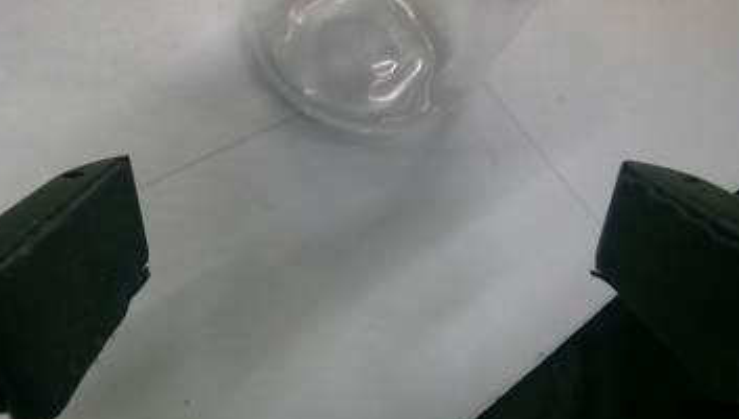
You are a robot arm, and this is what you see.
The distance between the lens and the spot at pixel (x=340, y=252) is 5.1 in.
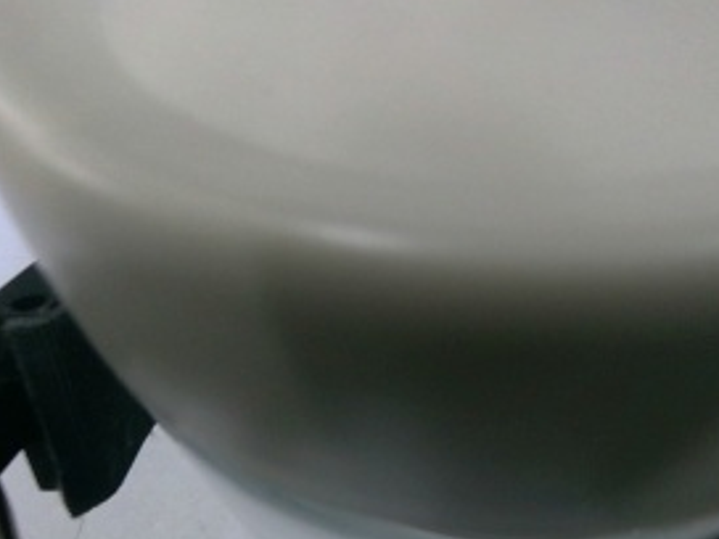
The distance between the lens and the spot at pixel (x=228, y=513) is 8.3 in.
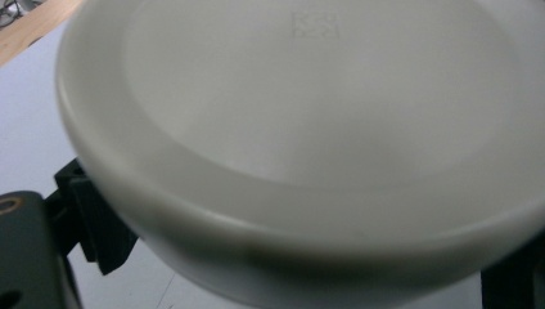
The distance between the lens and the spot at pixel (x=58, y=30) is 14.1 in.
